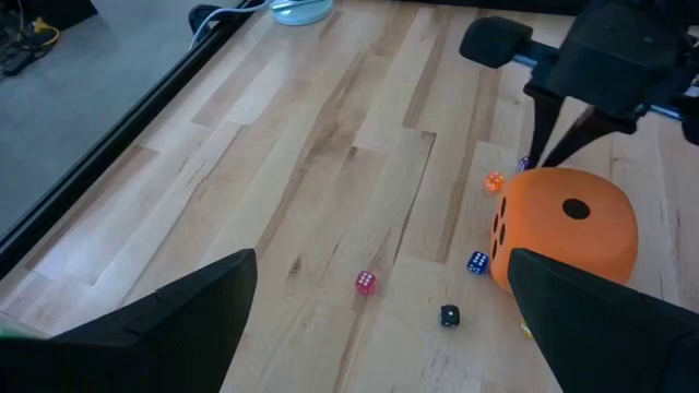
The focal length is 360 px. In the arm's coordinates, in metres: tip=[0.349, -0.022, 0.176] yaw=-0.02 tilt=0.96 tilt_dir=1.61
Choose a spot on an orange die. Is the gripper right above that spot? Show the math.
Orange die: at (494, 179)
Where the gripper would land: (389, 369)
Gap right in the picture: about 0.112 m
Gap up in the picture: about 0.166 m
Picture right, in the arm's axes = (cos(yaw), sin(yaw)) = (cos(-0.02), sin(-0.02)) = (1.000, -0.020)
Picture up, in the arm's axes = (-sin(yaw), cos(yaw)) = (0.020, 1.000)
Move = gap right * picture right + gap up * picture up = 0.112 * (1.000, -0.020) + 0.166 * (0.020, 1.000) = (0.115, 0.164) m
New position = tip + move = (0.349, -0.022) + (0.115, 0.164) = (0.464, 0.142) m
Length of the move = sqrt(0.115^2 + 0.164^2) = 0.200 m
Lined up (within 0.02 m)? 0.200 >= 0.02, so no
